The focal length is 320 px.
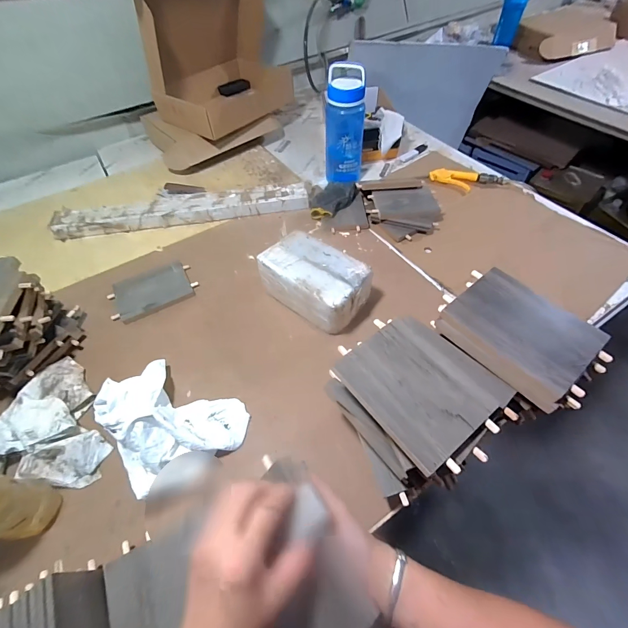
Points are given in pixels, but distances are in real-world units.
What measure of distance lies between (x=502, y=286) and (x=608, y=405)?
65.06 inches

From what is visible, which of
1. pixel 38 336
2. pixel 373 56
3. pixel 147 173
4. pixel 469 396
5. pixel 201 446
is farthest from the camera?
pixel 373 56

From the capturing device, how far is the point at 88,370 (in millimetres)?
626

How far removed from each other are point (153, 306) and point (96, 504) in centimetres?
36.1

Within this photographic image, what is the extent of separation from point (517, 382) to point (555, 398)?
3.8cm

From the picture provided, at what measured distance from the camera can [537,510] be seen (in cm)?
134.5

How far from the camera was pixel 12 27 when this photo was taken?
2.981 ft

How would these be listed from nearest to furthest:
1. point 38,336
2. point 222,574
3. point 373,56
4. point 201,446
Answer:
1. point 222,574
2. point 201,446
3. point 38,336
4. point 373,56

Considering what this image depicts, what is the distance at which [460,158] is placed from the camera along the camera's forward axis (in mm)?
1054

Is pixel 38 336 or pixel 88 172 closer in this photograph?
pixel 38 336

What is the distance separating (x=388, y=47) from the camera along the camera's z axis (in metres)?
1.333

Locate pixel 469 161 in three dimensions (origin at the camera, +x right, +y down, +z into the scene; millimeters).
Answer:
(500, -491, 1045)

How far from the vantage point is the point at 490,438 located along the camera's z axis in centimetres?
146.2

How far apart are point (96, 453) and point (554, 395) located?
0.648 metres

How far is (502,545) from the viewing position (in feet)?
4.283

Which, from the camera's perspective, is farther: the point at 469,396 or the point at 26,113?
the point at 26,113

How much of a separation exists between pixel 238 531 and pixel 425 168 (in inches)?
42.86

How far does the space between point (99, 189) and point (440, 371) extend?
107.7 cm

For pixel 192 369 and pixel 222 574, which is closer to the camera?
pixel 222 574

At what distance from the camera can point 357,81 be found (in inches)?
31.09

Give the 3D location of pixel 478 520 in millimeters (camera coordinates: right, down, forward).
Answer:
(688, 865, 1357)

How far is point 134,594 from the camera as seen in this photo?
15.72 inches

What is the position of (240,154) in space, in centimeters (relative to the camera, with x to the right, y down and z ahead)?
(-24.5, -53.1, 108.2)
